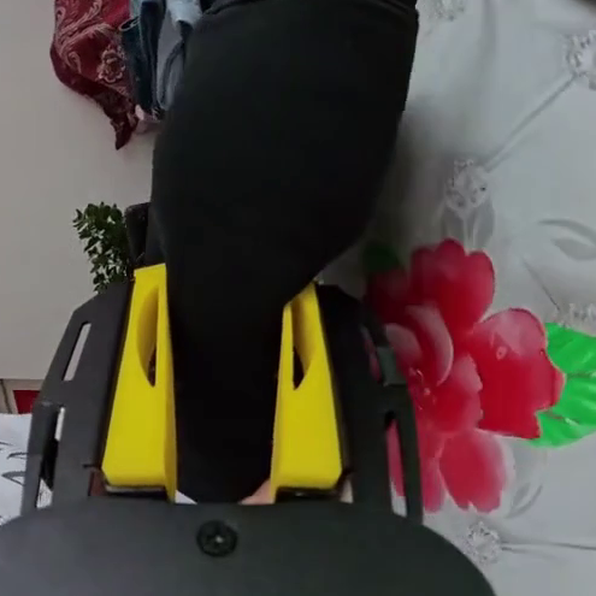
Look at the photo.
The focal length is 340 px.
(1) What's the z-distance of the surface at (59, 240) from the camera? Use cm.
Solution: 157.3 centimeters.
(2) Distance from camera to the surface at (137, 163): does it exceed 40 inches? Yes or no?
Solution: Yes.
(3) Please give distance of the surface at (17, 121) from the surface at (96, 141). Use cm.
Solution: 51.5 centimeters.
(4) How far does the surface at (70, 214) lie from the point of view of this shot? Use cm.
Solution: 155.9 centimeters.
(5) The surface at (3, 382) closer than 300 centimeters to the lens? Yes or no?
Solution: Yes.
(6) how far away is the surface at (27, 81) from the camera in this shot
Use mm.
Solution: 1231 millimeters.
